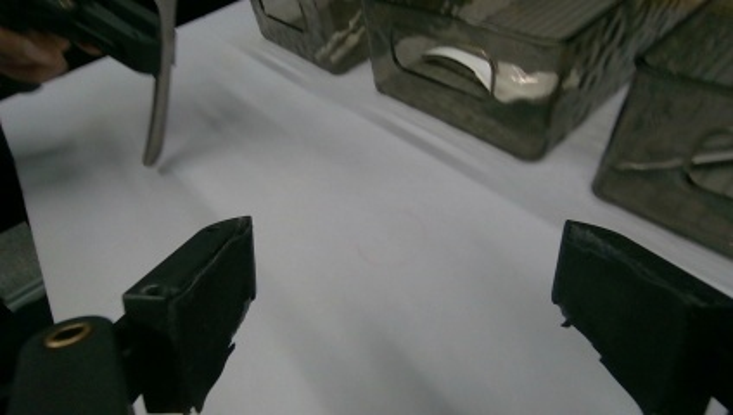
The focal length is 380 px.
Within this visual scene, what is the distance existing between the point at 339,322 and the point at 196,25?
0.479 meters

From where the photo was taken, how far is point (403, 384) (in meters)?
0.158

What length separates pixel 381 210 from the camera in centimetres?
22.5

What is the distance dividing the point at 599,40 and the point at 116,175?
34.1 cm

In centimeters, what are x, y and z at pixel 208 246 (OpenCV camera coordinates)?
(-3.2, 0.8, 7.6)

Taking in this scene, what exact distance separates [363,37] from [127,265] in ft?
0.846

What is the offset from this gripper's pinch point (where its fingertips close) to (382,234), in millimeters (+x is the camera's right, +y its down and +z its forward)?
(1, 8, 100)

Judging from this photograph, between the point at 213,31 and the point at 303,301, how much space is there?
1.353 feet

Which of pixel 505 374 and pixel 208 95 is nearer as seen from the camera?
pixel 505 374

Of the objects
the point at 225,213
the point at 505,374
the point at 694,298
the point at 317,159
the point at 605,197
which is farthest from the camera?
the point at 317,159

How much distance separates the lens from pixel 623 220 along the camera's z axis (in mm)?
191

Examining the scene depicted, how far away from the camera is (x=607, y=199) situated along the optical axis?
0.199 meters

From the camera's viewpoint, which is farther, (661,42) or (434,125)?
(434,125)

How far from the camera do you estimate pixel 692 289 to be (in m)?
0.063

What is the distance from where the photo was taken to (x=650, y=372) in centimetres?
6.7

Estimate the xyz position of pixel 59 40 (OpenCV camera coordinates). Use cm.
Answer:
(-17.7, -9.6, 21.5)

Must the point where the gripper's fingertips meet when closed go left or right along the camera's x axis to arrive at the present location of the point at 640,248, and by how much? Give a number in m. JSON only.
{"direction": "right", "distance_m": 0.047}

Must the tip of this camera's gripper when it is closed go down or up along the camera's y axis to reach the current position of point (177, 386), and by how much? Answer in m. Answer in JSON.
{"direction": "down", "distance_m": 0.023}

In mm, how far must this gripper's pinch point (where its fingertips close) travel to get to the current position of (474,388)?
86

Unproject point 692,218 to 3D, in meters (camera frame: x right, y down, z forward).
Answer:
(0.149, 0.005, 0.170)

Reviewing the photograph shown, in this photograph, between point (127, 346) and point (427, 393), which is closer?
point (127, 346)

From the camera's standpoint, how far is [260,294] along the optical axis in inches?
7.89

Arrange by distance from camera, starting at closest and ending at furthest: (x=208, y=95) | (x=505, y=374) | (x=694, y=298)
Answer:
(x=694, y=298), (x=505, y=374), (x=208, y=95)

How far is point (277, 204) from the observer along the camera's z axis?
244mm

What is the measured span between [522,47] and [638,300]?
0.498ft

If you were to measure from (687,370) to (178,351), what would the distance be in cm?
8.4

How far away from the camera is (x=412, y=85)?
0.883ft
